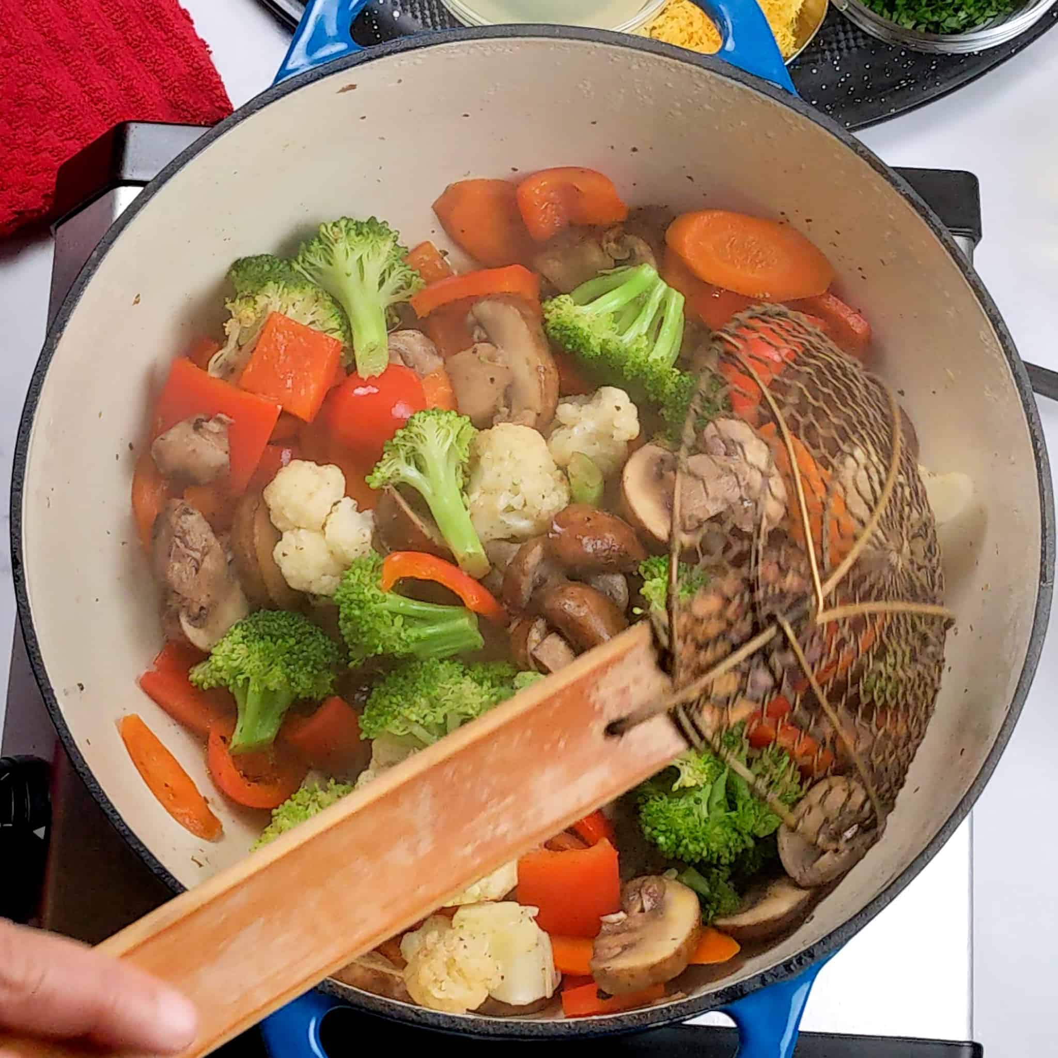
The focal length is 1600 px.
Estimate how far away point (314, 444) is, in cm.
47.9
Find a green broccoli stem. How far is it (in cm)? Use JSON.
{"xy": [452, 511], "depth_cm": 45.9}
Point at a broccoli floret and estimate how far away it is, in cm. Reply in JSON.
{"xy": [626, 337], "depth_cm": 47.7}
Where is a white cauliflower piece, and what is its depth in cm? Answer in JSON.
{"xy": [479, 958], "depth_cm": 41.8}
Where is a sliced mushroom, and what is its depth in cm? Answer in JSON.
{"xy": [196, 576], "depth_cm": 44.7}
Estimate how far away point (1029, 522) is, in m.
0.42
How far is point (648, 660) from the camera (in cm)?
36.0
